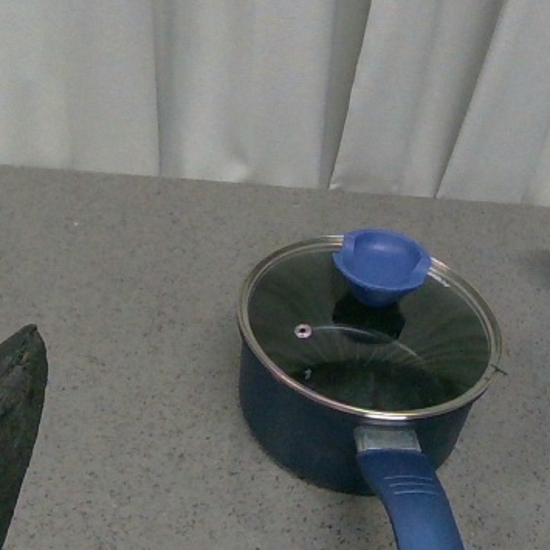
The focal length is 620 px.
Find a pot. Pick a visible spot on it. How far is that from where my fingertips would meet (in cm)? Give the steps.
Where the fingertips would meet: pixel (305, 348), depth ≈ 10.2 cm
Pot: pixel (375, 419), depth ≈ 33.3 cm
Ahead = object depth - fingertip depth = 33.3 - 10.2 = 23.1 cm
Right of the fingertips ≈ 6.1 cm
Down from the fingertips ≈ 8.0 cm
Straight-line distance = sqrt(ahead^2 + right^2 + down^2) = sqrt(23.1^2 + 6.1^2 + 8.0^2) = 25.2 cm
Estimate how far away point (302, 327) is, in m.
0.415
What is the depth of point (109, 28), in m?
0.624
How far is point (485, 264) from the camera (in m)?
0.620
